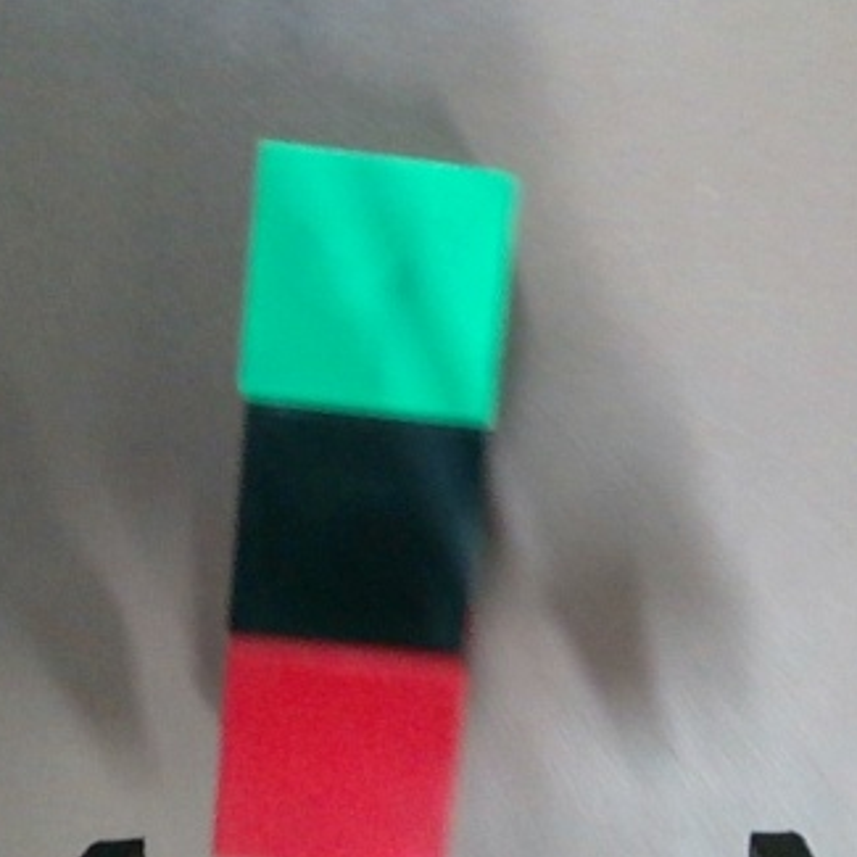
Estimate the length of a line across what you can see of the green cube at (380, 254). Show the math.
Physical size ≈ 3.5 cm
Edge pixels: (363, 415), (391, 155)
Size in the image = √((391 − 363)² + (415 − 155)²) = 262 px
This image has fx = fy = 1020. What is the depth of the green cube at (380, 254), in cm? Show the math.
Depth = focal length × physical size / size in the image = 1020 × 3.5 / 262 = 13.6 cm
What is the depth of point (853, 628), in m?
0.19
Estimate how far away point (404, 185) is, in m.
0.14
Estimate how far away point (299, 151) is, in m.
0.14
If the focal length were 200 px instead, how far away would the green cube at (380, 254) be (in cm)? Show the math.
Depth = focal length × physical size / size in the image = 200 × 3.5 / 262 = 2.7 cm
